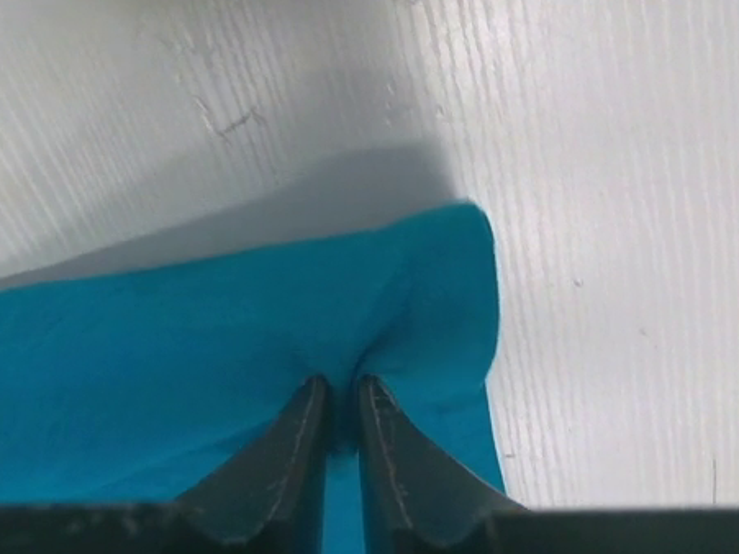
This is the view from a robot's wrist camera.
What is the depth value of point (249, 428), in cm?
21.8
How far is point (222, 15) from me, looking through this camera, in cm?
20.0
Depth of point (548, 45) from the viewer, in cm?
20.6
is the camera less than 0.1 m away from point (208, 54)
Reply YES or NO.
NO
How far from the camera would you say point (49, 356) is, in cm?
22.3
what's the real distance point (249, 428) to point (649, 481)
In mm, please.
183
